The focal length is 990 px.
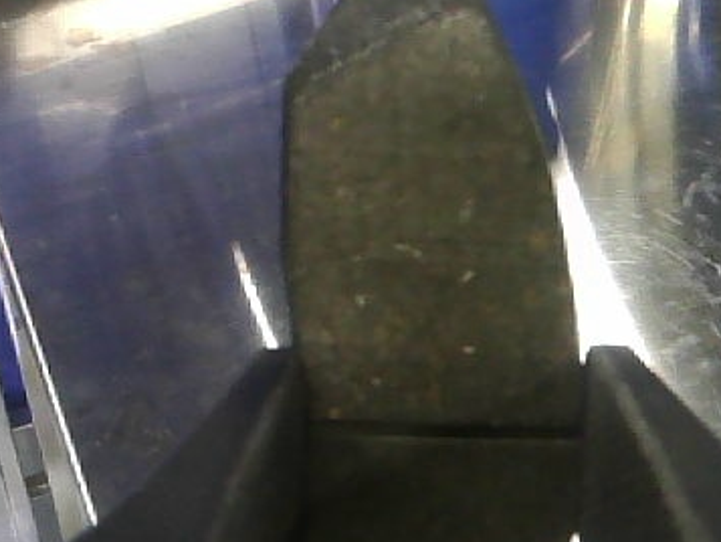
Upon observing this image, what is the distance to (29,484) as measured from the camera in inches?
33.99

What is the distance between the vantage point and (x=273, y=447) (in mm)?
99

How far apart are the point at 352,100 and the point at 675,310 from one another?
1.141 feet

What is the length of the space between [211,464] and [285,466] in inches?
0.48

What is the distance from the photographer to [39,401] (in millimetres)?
409

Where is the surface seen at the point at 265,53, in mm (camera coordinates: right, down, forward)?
(-53, -120, 550)

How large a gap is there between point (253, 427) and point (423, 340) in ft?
0.072

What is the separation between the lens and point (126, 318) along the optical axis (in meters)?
0.408

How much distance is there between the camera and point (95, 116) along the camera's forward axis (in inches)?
19.73

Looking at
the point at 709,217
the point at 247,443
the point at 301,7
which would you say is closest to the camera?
the point at 247,443

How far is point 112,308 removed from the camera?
41.1 centimetres

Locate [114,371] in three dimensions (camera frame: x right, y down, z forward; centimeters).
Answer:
(-9.1, 3.6, 39.0)

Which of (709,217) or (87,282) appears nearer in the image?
(87,282)

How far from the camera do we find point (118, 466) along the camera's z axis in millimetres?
361

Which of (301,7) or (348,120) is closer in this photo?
(348,120)

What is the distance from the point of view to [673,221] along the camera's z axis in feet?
1.535

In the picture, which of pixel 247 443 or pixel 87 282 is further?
pixel 87 282

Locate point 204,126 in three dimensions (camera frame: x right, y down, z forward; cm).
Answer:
(-7.7, -7.2, 50.0)

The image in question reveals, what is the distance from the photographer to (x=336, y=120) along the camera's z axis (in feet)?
0.350

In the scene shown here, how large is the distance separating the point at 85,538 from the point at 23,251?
370 millimetres

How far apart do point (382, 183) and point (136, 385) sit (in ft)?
0.966

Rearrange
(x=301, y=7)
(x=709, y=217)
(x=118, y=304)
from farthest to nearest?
(x=301, y=7)
(x=709, y=217)
(x=118, y=304)

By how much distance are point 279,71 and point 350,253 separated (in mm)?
447
